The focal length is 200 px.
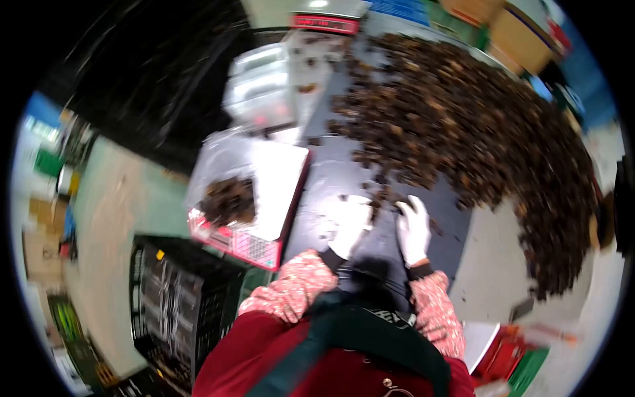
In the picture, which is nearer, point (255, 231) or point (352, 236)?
point (352, 236)

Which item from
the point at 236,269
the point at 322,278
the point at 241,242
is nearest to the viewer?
the point at 322,278

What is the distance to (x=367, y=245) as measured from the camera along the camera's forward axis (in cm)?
50.3

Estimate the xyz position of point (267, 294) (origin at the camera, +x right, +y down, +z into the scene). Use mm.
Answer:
(-102, 165, 351)

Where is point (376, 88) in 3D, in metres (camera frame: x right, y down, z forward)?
(0.174, -0.369, 0.534)

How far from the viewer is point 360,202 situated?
0.43m

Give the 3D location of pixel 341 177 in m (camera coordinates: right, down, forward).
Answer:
(0.054, -0.080, 0.542)

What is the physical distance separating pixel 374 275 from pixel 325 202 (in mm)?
230

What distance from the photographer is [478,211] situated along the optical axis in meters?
0.48

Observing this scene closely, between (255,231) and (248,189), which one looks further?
(255,231)

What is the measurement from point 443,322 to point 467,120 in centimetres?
58.9

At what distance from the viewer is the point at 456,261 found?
1.540 feet

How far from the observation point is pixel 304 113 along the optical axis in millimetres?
579

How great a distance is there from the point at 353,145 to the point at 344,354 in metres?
0.50

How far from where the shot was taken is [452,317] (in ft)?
1.03

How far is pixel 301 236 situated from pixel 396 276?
0.886 ft

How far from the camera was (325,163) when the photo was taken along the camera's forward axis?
1.812 feet

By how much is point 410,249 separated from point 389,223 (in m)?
0.10

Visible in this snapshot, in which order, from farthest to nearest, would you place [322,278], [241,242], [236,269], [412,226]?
[236,269] > [241,242] > [412,226] > [322,278]

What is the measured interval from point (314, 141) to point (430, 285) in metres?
0.48

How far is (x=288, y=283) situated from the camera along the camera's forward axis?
36.9cm

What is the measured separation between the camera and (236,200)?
40.2 centimetres

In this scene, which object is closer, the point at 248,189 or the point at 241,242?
the point at 248,189
